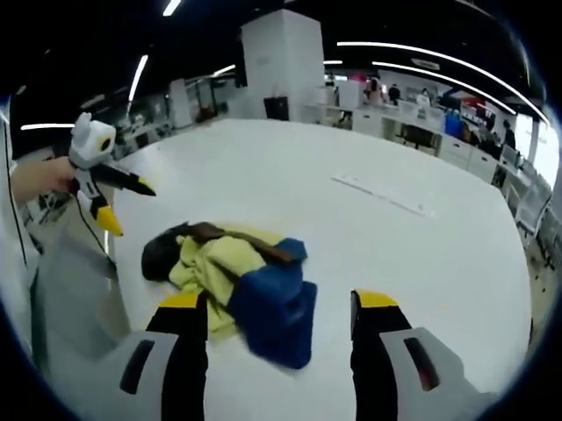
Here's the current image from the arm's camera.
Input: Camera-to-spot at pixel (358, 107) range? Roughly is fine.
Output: 200 cm
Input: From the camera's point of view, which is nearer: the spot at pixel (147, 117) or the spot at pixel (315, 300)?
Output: the spot at pixel (315, 300)
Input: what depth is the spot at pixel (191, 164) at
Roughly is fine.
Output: 71 cm
